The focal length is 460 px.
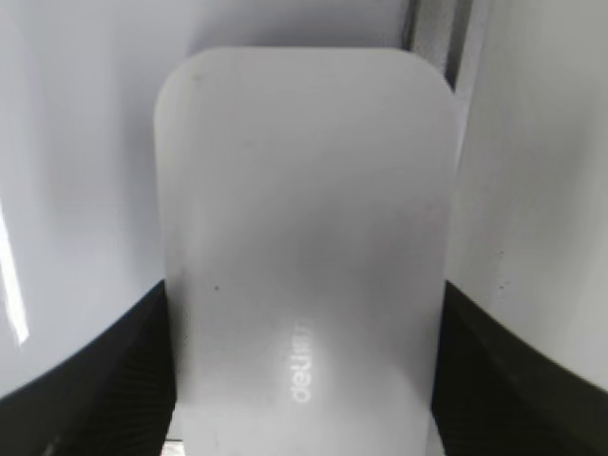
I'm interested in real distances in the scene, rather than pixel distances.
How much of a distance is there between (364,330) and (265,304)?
0.073ft

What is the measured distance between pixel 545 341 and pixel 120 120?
6.14 inches

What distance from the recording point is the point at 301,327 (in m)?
0.102

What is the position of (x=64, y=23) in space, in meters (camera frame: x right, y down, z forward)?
(-0.059, -0.046, 0.116)

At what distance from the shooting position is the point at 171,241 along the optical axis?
98mm

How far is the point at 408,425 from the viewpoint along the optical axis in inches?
4.29

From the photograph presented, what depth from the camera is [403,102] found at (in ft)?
0.299

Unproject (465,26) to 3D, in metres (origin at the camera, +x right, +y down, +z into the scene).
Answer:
(0.039, -0.045, 0.115)

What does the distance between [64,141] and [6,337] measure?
0.069 meters

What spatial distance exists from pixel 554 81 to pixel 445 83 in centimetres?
6.1

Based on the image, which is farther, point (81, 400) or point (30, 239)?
point (30, 239)

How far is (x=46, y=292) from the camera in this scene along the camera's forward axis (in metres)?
0.142

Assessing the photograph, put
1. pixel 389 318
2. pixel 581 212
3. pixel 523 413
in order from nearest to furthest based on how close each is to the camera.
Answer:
1. pixel 523 413
2. pixel 389 318
3. pixel 581 212

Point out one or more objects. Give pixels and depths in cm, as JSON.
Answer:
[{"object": "eraser", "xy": [304, 256], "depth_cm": 9.8}]

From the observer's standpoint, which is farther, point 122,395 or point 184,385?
point 184,385

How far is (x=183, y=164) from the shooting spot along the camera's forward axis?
0.094m

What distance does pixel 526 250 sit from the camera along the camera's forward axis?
0.498ft

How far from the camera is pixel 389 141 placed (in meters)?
0.092
